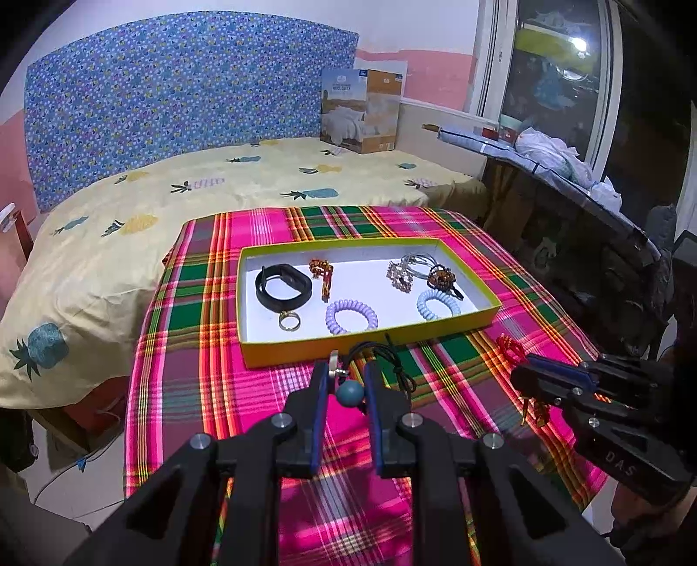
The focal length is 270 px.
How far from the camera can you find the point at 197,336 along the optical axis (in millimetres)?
230

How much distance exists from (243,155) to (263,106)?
0.380 metres

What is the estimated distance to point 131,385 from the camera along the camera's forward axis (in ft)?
0.581

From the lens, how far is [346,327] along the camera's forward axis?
0.866 feet

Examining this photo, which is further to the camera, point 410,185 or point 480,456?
point 410,185

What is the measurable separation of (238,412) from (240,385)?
24 millimetres

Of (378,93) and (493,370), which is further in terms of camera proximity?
(378,93)

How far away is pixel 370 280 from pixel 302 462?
274 mm

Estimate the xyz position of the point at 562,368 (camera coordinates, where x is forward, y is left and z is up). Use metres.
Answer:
(0.124, -0.138, -0.044)

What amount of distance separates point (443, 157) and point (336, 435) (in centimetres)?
153.4

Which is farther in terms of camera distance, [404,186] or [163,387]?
[404,186]

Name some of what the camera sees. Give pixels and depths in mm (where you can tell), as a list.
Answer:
- gold ring [289,322]
- teal bead [350,393]: 114 mm
- black band [283,287]
- cardboard package [361,113]: 1187 mm
- lilac coil [350,315]: 278 mm
- pale blue coil [438,304]: 307 mm

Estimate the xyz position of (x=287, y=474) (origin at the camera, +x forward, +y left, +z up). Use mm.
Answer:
(66, 17, -52)

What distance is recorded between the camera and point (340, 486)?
0.497 feet

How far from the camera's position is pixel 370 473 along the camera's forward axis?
16.1cm

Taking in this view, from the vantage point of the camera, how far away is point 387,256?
0.367 metres

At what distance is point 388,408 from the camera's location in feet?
0.285

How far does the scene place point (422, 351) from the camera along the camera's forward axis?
0.835 feet
